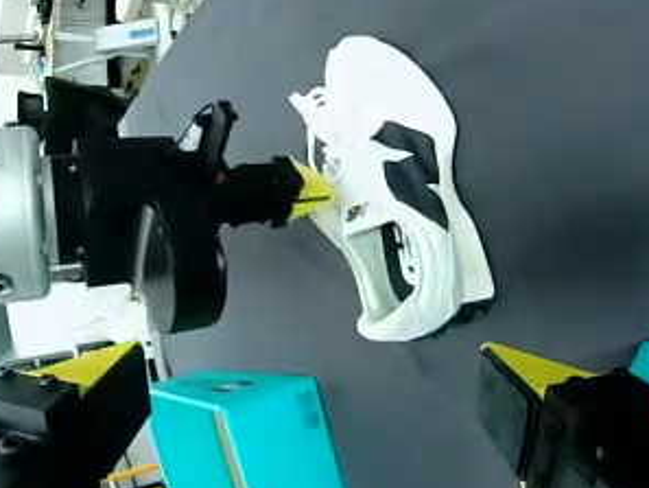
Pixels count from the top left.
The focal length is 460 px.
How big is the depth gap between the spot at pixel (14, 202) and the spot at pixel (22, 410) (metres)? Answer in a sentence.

Taking the spot at pixel (22, 410) as the reference, the spot at pixel (14, 202) is farther away by 0.116 m.

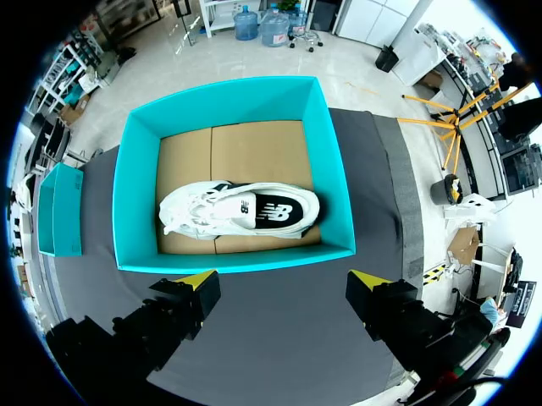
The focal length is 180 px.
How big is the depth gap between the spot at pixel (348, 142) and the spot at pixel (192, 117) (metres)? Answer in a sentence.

Taking the spot at pixel (192, 117) as the reference, the spot at pixel (348, 142) is farther away by 0.087 m.

